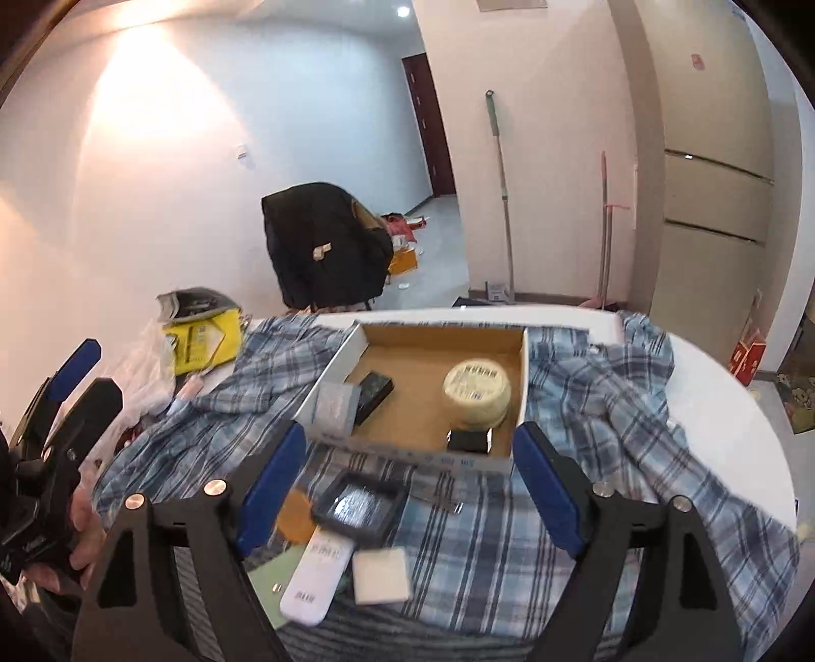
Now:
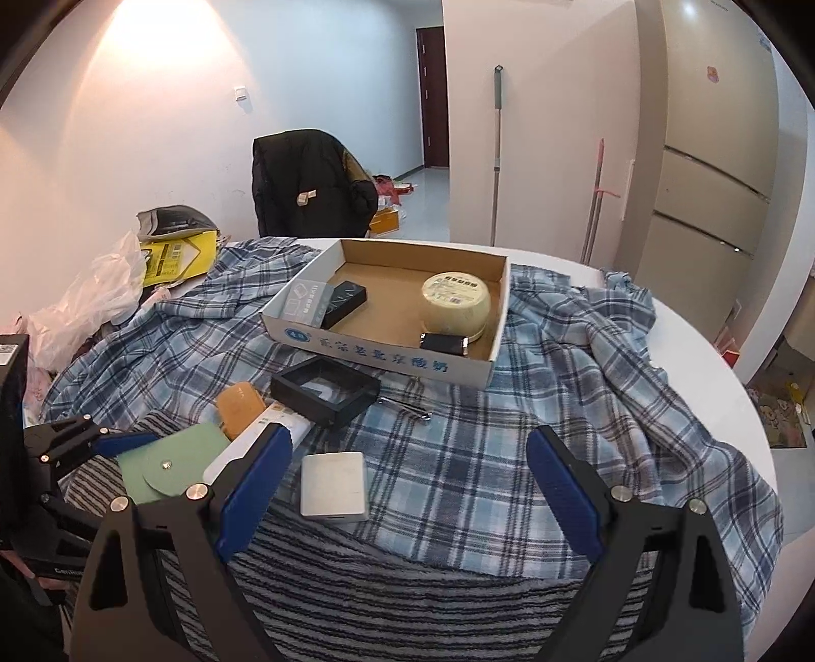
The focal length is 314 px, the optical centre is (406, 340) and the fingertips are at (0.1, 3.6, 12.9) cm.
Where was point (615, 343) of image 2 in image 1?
[632, 412]
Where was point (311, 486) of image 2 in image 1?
[363, 578]
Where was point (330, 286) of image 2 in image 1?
[357, 384]
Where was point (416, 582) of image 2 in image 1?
[454, 648]
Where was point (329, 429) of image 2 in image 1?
[372, 542]
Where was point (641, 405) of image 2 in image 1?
[655, 472]
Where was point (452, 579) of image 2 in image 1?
[483, 643]
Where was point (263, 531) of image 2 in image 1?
[328, 619]
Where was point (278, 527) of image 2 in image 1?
[340, 615]
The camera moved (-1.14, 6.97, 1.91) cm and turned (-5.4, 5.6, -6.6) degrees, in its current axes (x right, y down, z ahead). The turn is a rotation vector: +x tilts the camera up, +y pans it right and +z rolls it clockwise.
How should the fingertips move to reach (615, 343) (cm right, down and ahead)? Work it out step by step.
In image 1: (632, 412)
Lens distortion: too large to triangulate
Estimated depth ~ 25.9 cm
Right of the camera ~ 20.6 cm
Down from the camera ~ 0.3 cm
Offset = (right, down, depth) - fingertips = (20.6, 0.3, 25.9) - (0.1, 3.6, 12.9) = (20.5, -3.3, 13.0) cm
If I closed now, would that point be between the fingertips? no
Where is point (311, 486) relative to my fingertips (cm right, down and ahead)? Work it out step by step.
In image 1: (363, 578)
Lens distortion: too large to triangulate
Estimated depth ~ 19.5 cm
Right of the camera ~ -6.6 cm
Down from the camera ~ 10.2 cm
Offset = (right, down, depth) - fingertips = (-6.6, 10.2, 19.5) - (0.1, 3.6, 12.9) = (-6.7, 6.6, 6.6) cm
If I closed now, would that point be between the fingertips? no
